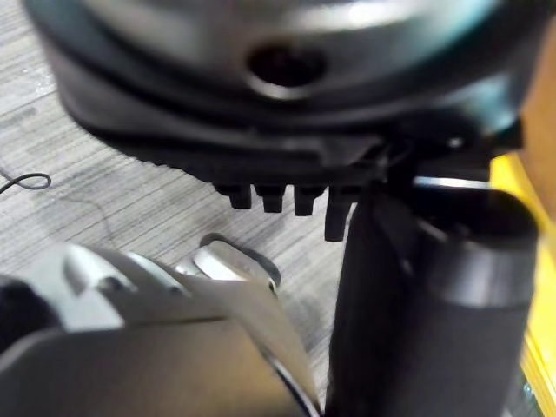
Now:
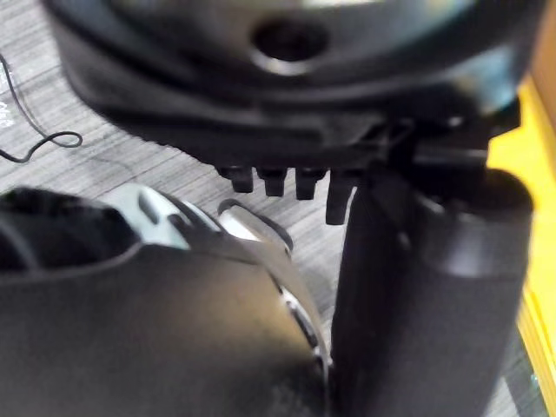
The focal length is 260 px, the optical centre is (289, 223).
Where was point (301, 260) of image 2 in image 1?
[289, 291]
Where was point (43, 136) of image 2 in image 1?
[7, 179]
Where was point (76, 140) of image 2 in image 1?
[44, 181]
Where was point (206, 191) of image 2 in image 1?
[186, 227]
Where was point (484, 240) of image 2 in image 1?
moved
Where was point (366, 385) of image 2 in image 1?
on the gripper
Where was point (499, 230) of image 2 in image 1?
moved
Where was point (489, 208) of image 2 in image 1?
on the gripper
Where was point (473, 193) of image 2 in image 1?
on the gripper
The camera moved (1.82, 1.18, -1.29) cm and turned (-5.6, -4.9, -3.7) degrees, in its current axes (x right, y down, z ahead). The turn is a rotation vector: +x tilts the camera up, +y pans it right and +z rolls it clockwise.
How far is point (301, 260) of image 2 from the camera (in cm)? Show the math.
In image 1: (289, 291)
Lens distortion: small
With the camera's turn undone = (289, 291) rotated by (5.6, 4.9, 3.7) degrees = (308, 265)
Parallax in x = 308 - 301 = 7 px, too small to triangulate
Depth by eye ≈ 70.9 cm
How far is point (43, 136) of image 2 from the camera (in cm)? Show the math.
In image 1: (7, 179)
Lens distortion: small
With the camera's turn undone = (7, 179) rotated by (5.6, 4.9, 3.7) degrees = (49, 141)
Parallax in x = 49 - 43 = 6 px, too small to triangulate
Depth by eye ≈ 56.6 cm
